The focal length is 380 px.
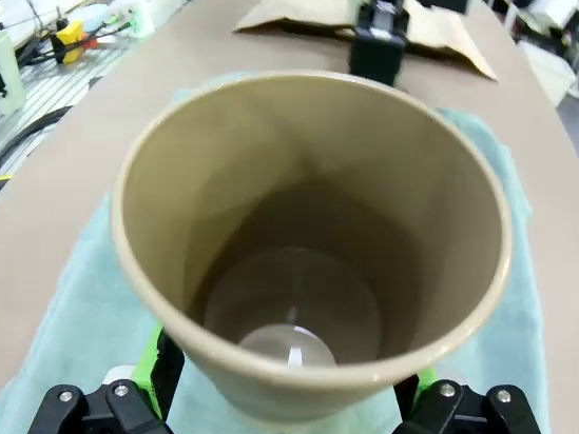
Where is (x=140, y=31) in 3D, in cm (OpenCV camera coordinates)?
(-33.6, -42.4, 75.3)

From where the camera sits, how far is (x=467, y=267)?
81mm

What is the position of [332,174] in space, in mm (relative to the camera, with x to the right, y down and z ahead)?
(14, -14, 124)

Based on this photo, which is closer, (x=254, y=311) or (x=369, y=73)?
(x=254, y=311)

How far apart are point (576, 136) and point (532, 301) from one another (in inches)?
97.99

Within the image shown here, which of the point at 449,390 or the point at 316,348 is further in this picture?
the point at 316,348

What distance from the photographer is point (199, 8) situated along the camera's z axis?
56.0 cm

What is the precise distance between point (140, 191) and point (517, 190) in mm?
338

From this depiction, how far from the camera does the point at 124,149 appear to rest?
0.33 m

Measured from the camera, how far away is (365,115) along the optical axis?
104 mm

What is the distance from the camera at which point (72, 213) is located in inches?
10.84

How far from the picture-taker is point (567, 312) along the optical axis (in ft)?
0.78

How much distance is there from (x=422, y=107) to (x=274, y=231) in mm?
75

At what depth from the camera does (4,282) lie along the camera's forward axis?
0.23 meters

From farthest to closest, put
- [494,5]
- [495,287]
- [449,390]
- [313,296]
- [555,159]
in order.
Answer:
[494,5] > [555,159] > [313,296] > [449,390] > [495,287]

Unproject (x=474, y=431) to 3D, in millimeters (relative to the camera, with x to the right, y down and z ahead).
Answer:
(51, 59, 86)

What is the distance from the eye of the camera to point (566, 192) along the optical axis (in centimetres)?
32.7

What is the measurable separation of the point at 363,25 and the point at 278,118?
0.12m

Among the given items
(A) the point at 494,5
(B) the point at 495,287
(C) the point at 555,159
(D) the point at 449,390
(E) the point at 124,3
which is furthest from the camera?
(A) the point at 494,5

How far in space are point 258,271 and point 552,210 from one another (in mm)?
306

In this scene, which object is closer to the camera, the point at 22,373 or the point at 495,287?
the point at 495,287

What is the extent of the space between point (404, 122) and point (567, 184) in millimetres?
359

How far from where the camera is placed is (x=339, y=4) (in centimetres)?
56.7
